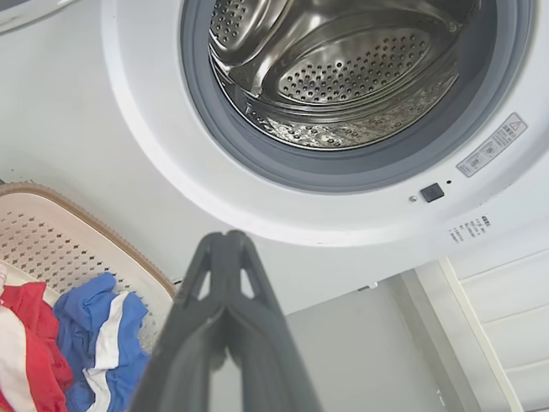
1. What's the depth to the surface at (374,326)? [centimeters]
148.4 centimeters
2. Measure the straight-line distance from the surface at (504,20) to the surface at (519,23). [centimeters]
1.5 centimeters
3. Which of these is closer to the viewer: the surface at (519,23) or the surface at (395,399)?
the surface at (519,23)
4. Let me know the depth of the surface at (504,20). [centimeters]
39.8 centimeters
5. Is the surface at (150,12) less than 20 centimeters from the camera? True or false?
false
